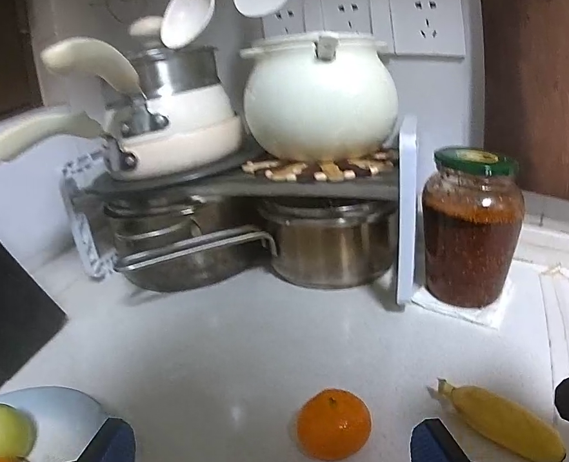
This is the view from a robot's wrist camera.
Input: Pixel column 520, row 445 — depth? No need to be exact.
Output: 20 cm
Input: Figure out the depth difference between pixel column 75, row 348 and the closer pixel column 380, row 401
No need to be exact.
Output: 9 cm
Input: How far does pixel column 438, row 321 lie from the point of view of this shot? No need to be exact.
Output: 35 cm
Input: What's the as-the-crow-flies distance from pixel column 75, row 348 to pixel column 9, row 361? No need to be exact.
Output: 8 cm
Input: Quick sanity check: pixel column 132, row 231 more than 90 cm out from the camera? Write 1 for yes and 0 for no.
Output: 0
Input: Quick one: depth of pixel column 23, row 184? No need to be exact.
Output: 44 cm
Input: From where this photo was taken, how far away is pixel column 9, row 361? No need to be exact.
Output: 32 cm
